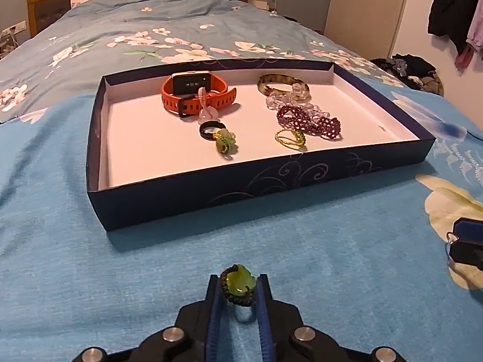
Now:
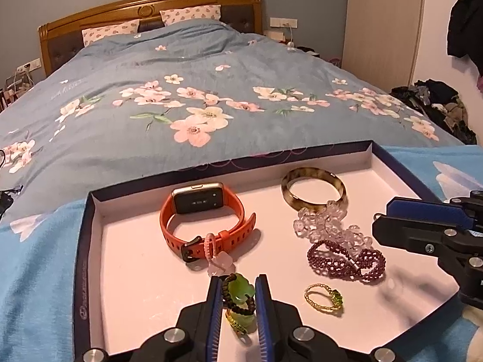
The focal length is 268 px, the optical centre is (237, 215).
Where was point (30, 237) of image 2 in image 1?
[41, 118]
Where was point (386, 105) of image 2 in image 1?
[359, 65]
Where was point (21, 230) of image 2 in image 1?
[31, 118]
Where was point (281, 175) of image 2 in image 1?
[257, 77]
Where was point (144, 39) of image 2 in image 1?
[131, 1]
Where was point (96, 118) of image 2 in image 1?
[91, 56]
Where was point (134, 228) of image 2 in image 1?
[138, 104]
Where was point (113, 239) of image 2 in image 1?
[119, 111]
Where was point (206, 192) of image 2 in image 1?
[198, 77]
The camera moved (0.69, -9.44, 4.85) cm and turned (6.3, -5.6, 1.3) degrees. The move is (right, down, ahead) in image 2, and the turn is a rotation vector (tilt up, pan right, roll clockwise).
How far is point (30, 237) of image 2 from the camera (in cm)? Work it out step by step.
Match in image 1: (41, 118)
Lens distortion: too large to triangulate
Depth ~ 19.4 cm
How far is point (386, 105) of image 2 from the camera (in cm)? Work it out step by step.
Match in image 1: (359, 65)
Lens distortion: too large to triangulate
Depth ~ 69.1 cm
